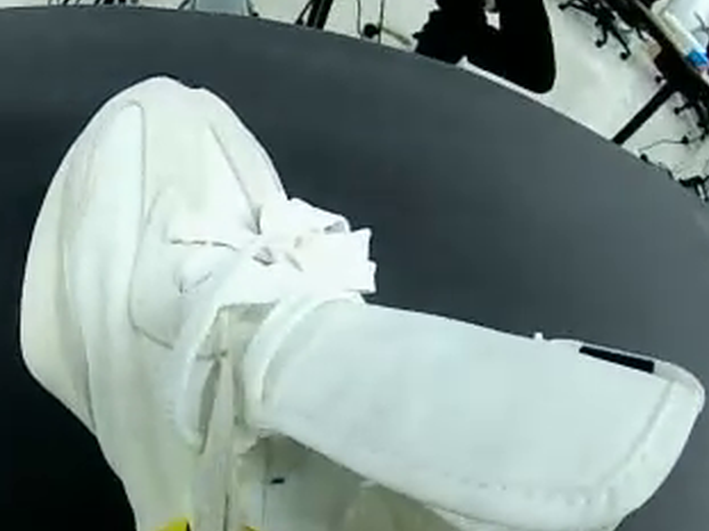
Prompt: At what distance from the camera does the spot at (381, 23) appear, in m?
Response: About 1.859m from the camera.

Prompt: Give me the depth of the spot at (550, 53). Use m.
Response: About 1.327m.

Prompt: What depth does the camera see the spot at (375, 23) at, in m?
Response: Close to 1.896m.

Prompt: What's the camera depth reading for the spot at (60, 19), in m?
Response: Depth: 0.322m.

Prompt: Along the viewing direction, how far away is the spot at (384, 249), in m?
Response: Its depth is about 0.313m.

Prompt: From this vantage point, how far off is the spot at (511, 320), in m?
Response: It's roughly 0.331m from the lens.

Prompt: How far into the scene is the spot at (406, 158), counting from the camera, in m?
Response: Looks like 0.364m.

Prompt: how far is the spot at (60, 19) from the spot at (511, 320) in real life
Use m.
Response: Roughly 0.432m.

